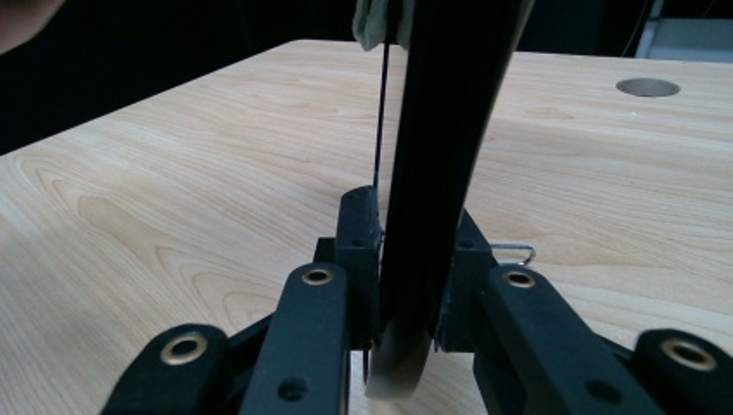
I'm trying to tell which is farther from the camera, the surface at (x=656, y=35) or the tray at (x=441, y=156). The farther one is the surface at (x=656, y=35).
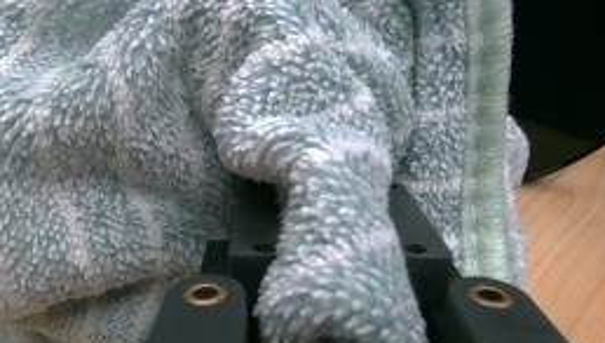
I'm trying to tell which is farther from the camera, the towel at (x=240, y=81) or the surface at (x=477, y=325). The farther one is the towel at (x=240, y=81).
